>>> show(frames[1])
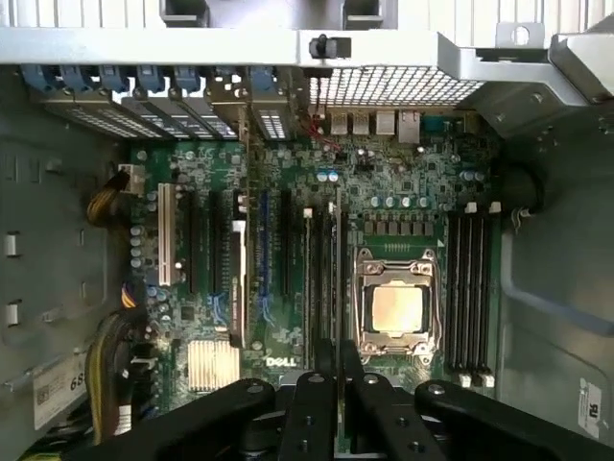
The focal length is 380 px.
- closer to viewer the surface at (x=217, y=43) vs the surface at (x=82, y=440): The surface at (x=217, y=43).
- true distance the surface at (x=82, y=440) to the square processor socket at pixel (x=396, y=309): 27.1 centimeters.
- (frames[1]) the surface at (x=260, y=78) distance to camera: 20.2 centimeters.
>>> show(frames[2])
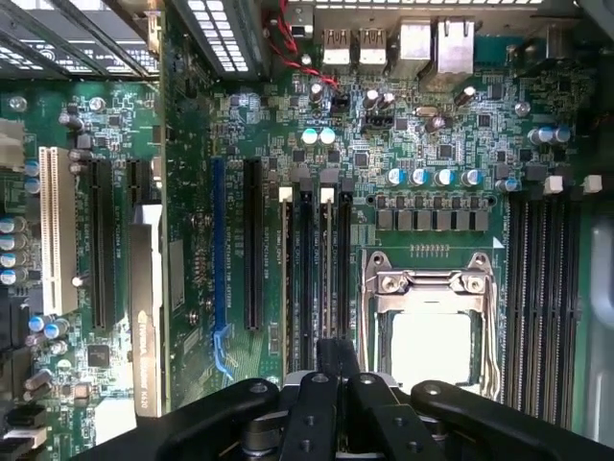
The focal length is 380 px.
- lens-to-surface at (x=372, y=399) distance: 10.1 centimeters.
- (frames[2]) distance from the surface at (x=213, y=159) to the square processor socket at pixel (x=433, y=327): 14.7 centimeters.
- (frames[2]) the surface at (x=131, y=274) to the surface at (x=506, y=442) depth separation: 5.3 centimeters.
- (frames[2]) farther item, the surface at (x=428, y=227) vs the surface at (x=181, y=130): The surface at (x=428, y=227).
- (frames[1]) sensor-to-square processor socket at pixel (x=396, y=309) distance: 32.3 centimeters.
